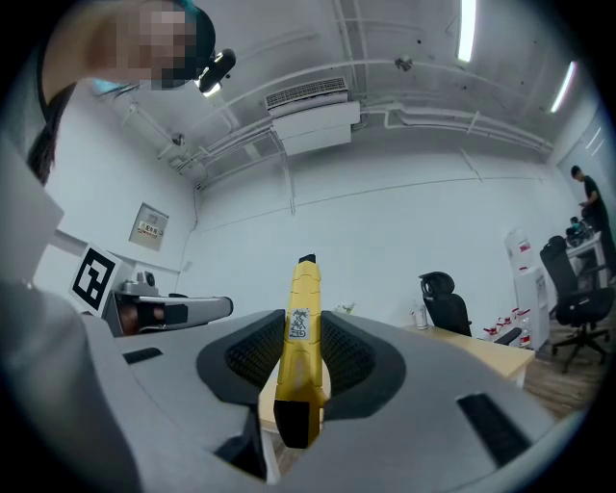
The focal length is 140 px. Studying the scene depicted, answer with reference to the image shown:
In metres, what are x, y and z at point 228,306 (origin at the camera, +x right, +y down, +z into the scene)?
(-0.097, 0.080, 0.159)

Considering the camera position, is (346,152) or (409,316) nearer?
(409,316)

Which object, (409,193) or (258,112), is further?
(258,112)

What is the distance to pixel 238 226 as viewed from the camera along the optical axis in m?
1.801

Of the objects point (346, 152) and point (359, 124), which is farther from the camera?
point (346, 152)

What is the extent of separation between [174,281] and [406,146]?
378.2cm

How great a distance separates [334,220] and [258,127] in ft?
5.104

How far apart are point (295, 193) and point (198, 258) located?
65.76 inches

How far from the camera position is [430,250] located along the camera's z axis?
1.122 metres

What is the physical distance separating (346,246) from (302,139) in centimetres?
135.9

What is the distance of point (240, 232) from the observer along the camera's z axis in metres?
1.760

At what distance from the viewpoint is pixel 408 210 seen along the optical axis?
1.305m

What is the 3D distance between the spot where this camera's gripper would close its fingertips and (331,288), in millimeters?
1239

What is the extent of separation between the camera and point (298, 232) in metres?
1.545

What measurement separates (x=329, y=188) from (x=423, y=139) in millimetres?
1756

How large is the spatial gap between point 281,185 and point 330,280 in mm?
1354

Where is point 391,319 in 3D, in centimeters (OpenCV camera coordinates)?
(71.3, 64.7, 103.9)

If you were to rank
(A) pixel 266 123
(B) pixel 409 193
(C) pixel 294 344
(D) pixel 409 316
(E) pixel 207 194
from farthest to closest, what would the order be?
(E) pixel 207 194 → (A) pixel 266 123 → (B) pixel 409 193 → (D) pixel 409 316 → (C) pixel 294 344

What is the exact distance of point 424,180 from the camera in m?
1.353

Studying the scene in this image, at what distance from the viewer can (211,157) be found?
1.785 m

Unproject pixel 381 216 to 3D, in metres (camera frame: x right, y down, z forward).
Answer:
(0.760, -0.266, 1.364)

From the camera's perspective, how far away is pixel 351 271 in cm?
127.2

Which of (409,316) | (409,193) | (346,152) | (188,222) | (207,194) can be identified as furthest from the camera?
(207,194)

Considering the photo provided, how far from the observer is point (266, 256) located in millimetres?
1550

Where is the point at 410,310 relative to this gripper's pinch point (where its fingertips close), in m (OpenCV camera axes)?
(0.889, 0.526, 0.906)

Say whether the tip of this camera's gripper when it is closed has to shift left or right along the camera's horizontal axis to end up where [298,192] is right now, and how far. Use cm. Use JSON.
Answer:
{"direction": "left", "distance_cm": 8.9}

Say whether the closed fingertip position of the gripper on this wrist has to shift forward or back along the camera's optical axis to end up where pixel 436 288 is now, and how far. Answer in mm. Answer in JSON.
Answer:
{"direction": "forward", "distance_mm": 629}
